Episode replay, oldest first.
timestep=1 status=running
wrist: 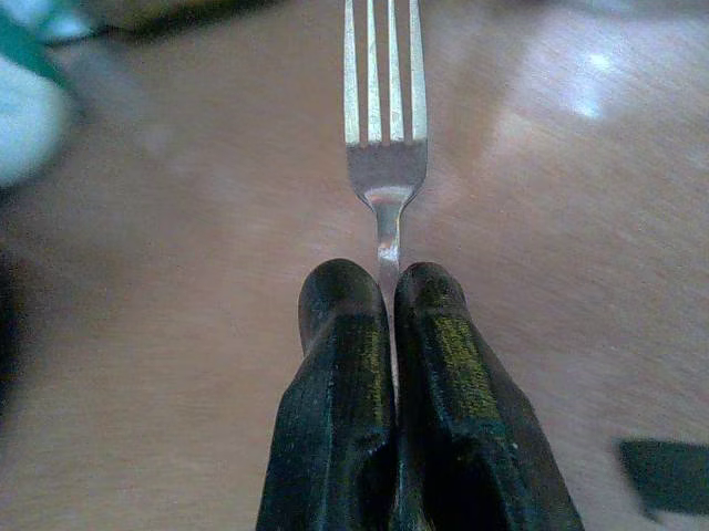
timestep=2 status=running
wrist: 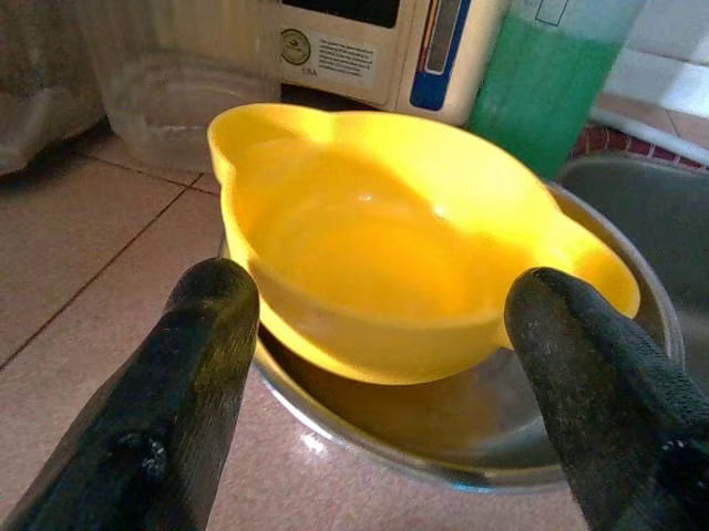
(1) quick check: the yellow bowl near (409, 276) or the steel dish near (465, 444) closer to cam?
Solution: The steel dish.
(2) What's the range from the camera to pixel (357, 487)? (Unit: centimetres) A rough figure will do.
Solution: 14 centimeters.
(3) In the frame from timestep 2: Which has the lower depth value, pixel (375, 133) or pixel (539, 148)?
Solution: Pixel (375, 133).
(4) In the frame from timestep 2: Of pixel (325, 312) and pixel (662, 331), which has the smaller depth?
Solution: Pixel (325, 312).
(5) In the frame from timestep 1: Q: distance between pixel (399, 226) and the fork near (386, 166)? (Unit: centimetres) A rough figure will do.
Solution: 2 centimeters.
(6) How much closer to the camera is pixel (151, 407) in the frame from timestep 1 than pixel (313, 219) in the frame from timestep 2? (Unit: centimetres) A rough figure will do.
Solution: 6 centimeters.
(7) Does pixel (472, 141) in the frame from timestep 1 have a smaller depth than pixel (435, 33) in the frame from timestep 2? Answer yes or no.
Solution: Yes.
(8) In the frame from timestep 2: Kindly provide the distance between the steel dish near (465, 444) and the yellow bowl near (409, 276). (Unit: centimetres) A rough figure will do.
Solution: 7 centimeters.
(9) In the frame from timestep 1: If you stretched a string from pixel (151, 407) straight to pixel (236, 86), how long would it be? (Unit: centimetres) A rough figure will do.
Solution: 13 centimeters.
